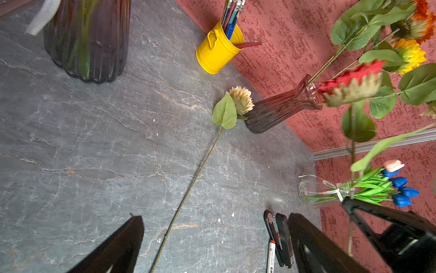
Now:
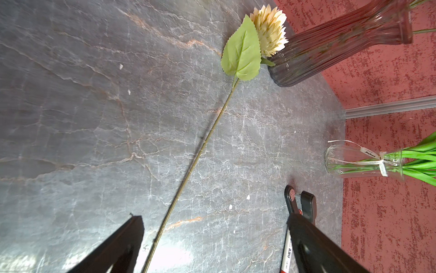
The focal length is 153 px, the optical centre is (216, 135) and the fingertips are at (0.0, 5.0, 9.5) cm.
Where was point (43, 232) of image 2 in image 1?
[103, 215]
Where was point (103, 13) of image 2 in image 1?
[147, 93]
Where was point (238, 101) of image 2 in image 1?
[223, 142]
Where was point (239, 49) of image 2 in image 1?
[223, 110]
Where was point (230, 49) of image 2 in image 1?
[217, 109]
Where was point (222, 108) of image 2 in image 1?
[212, 146]
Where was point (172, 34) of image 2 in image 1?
[183, 102]
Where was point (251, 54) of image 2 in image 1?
[230, 113]
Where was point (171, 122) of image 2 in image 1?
[179, 153]
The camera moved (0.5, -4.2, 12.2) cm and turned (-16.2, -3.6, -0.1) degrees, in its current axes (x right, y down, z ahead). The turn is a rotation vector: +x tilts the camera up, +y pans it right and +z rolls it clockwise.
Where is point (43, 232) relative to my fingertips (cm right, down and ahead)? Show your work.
Match in image 1: (103, 215)
Lens distortion: small
With the camera's turn undone = (103, 215) rotated by (16.2, 3.6, 0.1) degrees = (127, 164)
Shift in x = 127 - 43 = 84 px
Pixels from centre = 127 - 216 = -89 px
Depth = (focal length × move right - pixels from centre × move ahead) / shift = (153 × 0.5 - (-89) × 12.2) / 84 = (76.5 - (-1085.8)) / 84 = 1162.3 / 84 = 13.8 cm
Right of the camera ≈ -15.7 cm
Down from the camera ≈ 8.2 cm
From the fingertips = (right, down, depth) - fingertips = (-15.7, 8.2, 13.8) - (0.0, 5.0, 9.5) = (-15.7, 3.2, 4.3) cm
If I closed now, would that point be between the fingertips? no
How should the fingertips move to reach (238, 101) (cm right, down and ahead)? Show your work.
Match in image 1: (223, 142)
Lens distortion: small
With the camera's turn undone = (223, 142) rotated by (16.2, 3.6, 0.1) degrees = (233, 98)
Shift in x = 233 - 238 = -5 px, too small to triangulate
Depth ≈ 30.5 cm
Right of the camera ≈ 4.5 cm
Down from the camera ≈ -6.3 cm
From the fingertips = (right, down, depth) - fingertips = (4.5, -6.3, 30.5) - (0.0, 5.0, 9.5) = (4.5, -11.3, 21.0) cm
If I closed now, would that point be between the fingertips? no
